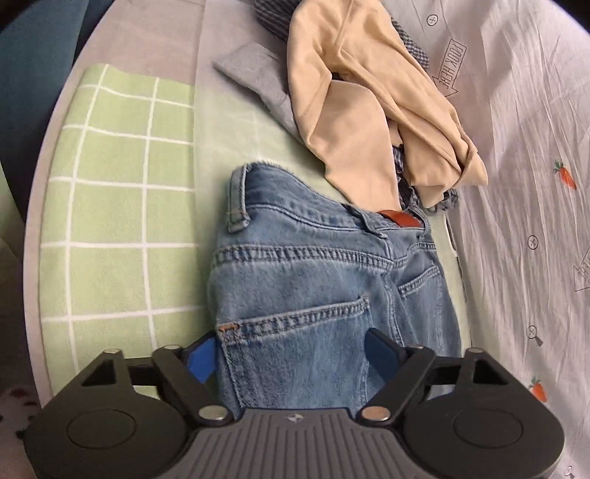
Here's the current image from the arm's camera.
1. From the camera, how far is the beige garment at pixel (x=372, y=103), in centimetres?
The depth is 24.6 centimetres.
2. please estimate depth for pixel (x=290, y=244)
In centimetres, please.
Close to 17.3 centimetres.
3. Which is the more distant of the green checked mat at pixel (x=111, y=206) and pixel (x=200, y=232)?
The more distant is pixel (x=200, y=232).
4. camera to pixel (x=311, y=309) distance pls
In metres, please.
Pixel (x=311, y=309) sits about 0.167 metres away.
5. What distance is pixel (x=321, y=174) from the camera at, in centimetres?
About 26.6 centimetres.
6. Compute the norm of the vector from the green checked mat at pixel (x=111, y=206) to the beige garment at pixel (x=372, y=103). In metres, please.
Just about 0.259 metres.
